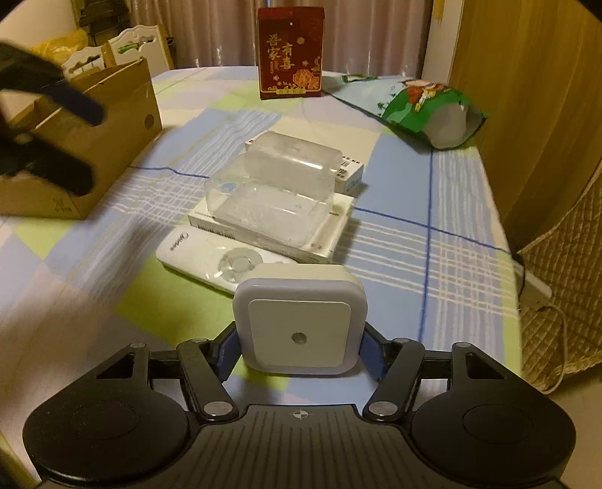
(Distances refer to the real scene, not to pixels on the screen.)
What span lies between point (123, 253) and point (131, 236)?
2.0cm

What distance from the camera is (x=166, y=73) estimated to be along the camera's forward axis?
0.62 m

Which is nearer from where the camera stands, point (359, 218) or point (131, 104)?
point (359, 218)

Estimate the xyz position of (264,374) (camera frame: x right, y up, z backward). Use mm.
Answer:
(-21, -70, -162)

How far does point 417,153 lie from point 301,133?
0.502ft

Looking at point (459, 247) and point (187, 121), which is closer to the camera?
point (459, 247)

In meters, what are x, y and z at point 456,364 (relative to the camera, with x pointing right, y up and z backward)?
(0.047, -0.032, -0.071)

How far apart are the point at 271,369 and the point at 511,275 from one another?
0.731 feet

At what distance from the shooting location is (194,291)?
7.83 inches

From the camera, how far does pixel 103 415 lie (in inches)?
1.79

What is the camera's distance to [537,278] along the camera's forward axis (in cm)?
55.0

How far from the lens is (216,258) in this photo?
7.87 inches

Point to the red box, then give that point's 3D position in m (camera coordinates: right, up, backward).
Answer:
(290, 52), at (-0.014, 0.332, -0.360)

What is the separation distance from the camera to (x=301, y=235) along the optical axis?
0.20 m

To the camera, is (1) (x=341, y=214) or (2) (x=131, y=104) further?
(2) (x=131, y=104)

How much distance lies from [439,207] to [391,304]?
13.2 cm

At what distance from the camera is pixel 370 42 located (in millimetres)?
1043

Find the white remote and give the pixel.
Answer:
(218,259)

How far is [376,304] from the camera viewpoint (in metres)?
0.19
